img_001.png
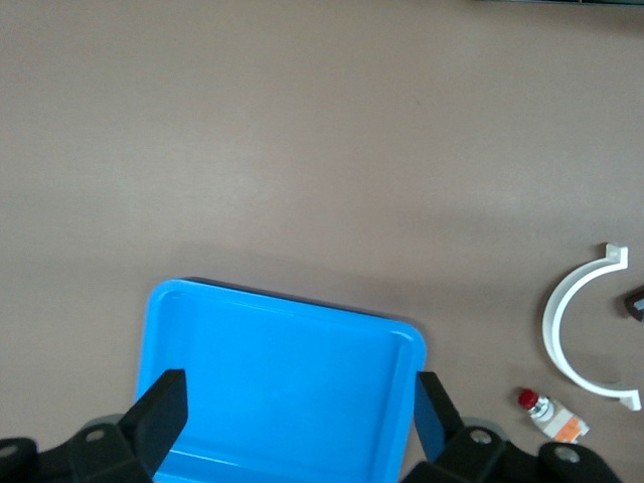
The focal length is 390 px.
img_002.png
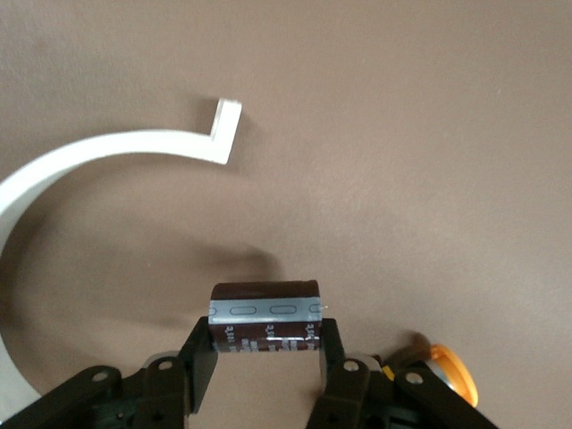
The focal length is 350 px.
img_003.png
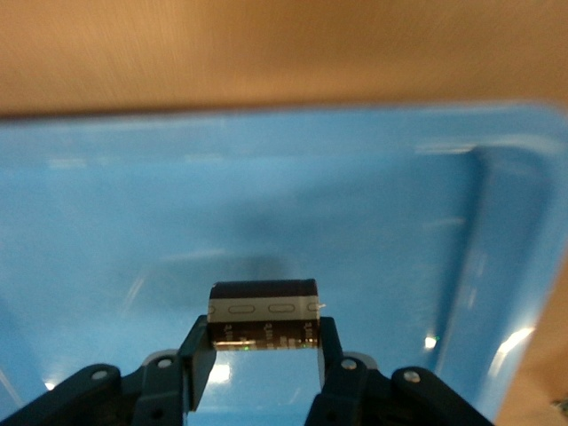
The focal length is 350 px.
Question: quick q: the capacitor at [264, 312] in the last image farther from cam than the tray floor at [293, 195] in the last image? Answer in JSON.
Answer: {"estimate": false}

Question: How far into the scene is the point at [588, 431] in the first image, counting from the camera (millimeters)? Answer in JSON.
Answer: {"estimate_mm": 464}

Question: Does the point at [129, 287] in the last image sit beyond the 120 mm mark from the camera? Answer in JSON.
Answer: {"estimate": true}

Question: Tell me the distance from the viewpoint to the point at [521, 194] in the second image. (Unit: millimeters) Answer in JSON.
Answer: {"estimate_mm": 218}

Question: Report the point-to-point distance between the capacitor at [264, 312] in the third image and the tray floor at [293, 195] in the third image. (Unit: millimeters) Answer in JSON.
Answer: {"estimate_mm": 57}

